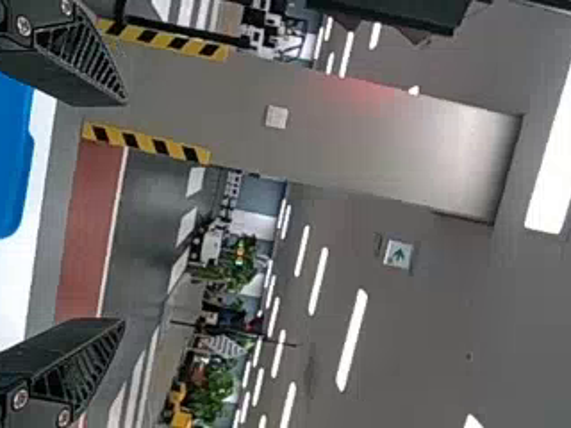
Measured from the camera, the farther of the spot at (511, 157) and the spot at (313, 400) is the spot at (313, 400).
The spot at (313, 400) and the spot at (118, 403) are 2.8 meters apart.
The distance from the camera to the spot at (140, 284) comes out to 4.8 meters.
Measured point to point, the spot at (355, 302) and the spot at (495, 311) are 2.7 meters apart.
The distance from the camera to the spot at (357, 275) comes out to 5.1 meters.
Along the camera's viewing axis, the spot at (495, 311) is 2.4 meters out.
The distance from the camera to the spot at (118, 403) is 4.8 meters.
